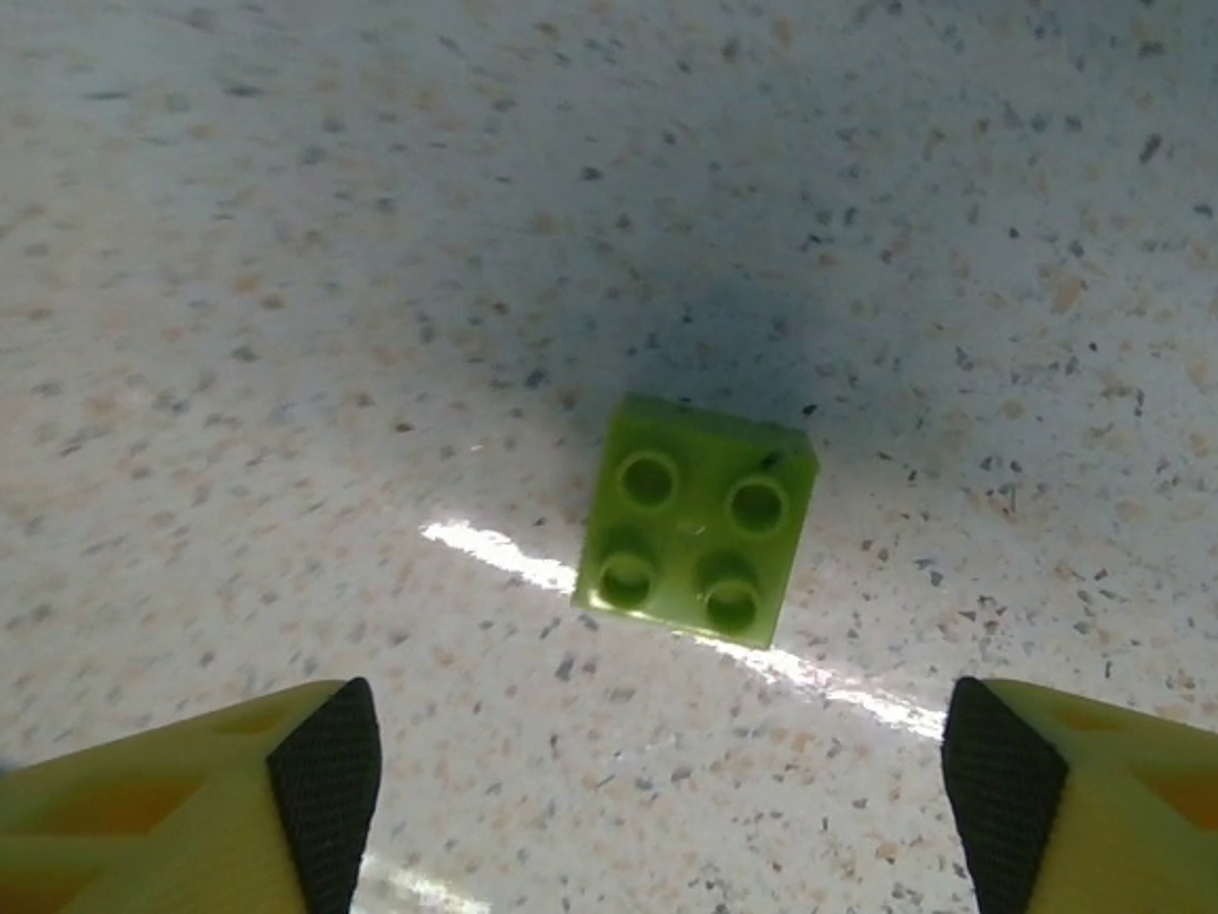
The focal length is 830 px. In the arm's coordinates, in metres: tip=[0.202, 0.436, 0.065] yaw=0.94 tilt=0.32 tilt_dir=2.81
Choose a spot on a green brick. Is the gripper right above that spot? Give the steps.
Green brick: at (703, 490)
Where the gripper would land: (680, 611)
Gap right in the image ≈ 0.004 m
Gap up in the image ≈ 0.019 m
Image right, in the arm's axes = (cos(yaw), sin(yaw)) = (cos(0.94), sin(0.94)) = (0.590, 0.808)
Image up, in the arm's axes = (-sin(yaw), cos(yaw)) = (-0.808, 0.590)
Move = gap right × image right + gap up × image up = 0.004 × (0.590, 0.808) + 0.019 × (-0.808, 0.590) = (-0.013, 0.014) m
New position = tip + move = (0.202, 0.436) + (-0.013, 0.014) = (0.189, 0.450) m
Length of the move = √((-0.013)² + 0.014²) = 0.019 m
Lined up (within 0.02 m)? 0.019 < 0.02, so yes
